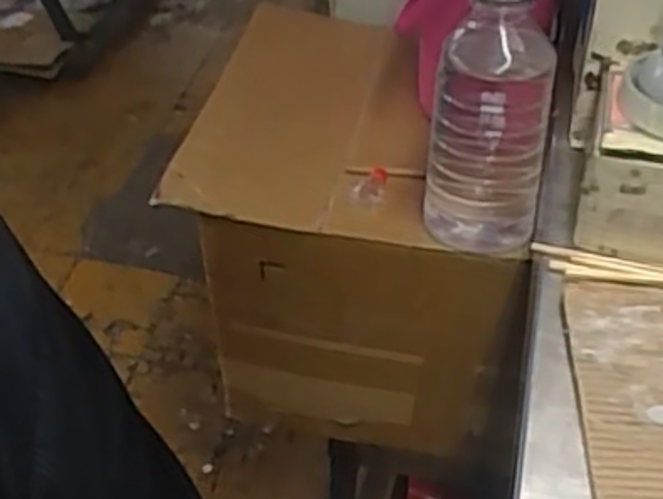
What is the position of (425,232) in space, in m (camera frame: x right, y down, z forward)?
(0.079, -0.014, 0.800)

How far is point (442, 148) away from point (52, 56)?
1.81 m

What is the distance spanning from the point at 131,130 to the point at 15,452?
76.53 inches

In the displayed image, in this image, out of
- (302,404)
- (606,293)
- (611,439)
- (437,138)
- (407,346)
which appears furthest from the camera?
(302,404)

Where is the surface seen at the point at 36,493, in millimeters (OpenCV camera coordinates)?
(-70, 57, 225)

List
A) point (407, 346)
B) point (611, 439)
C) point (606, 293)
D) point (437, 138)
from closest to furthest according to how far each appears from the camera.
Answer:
point (611, 439) → point (606, 293) → point (437, 138) → point (407, 346)

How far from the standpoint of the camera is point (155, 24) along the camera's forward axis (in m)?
2.57

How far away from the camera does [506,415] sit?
2.991ft

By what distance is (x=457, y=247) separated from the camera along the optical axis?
2.594ft

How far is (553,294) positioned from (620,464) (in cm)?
14.1

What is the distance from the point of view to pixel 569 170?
0.72m

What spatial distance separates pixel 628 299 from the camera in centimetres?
60.0

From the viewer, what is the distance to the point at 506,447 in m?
0.95

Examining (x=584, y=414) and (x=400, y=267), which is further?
(x=400, y=267)

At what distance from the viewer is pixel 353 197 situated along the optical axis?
2.769 feet

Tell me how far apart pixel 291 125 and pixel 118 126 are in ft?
4.09

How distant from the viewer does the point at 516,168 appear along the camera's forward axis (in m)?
0.74

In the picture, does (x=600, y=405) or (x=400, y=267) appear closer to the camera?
(x=600, y=405)

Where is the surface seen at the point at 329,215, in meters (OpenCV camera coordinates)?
(-0.001, -0.029, 0.810)

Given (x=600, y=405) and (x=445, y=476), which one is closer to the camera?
(x=600, y=405)

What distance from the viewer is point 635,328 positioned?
582 mm

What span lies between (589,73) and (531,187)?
0.11 m

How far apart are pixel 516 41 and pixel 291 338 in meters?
0.36
